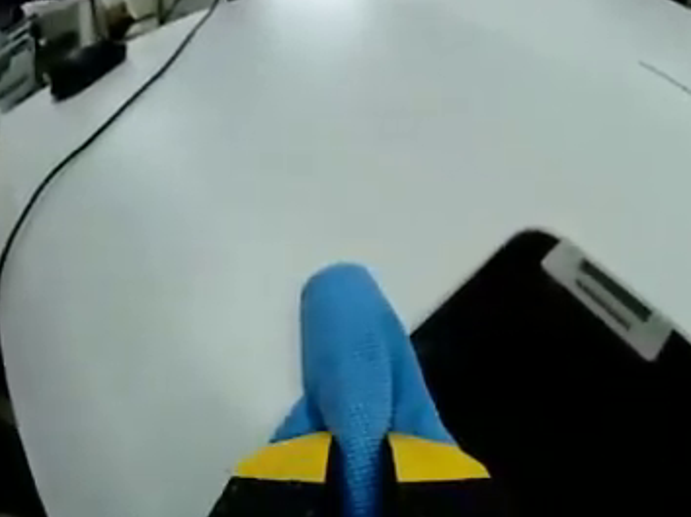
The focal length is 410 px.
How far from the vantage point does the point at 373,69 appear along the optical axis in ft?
0.977

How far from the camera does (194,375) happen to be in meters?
0.154

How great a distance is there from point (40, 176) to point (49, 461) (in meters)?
0.229

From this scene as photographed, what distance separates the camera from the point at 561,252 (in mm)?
174

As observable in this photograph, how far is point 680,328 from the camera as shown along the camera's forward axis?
146 mm

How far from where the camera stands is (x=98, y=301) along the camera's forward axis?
17.9 centimetres

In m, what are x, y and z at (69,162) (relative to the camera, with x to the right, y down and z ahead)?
(-0.213, -0.073, 0.260)

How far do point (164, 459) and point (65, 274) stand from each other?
4.95 inches

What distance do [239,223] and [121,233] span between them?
0.072 m

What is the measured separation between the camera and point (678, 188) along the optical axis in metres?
0.202

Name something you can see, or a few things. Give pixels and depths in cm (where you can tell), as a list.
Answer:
- blue cleaning cloth (362, 361): 12.0 cm
- white table (336, 108): 26.4 cm
- black cable (82, 147)
- dark rectangular mirror (629, 459)

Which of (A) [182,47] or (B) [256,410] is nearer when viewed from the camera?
(B) [256,410]

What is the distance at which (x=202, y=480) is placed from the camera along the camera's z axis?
0.419 feet

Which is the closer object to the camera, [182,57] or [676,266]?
[676,266]

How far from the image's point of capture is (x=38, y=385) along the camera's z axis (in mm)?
151

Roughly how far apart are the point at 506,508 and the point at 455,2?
1.640 feet

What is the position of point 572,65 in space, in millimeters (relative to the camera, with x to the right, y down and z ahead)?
(207, -175, 303)
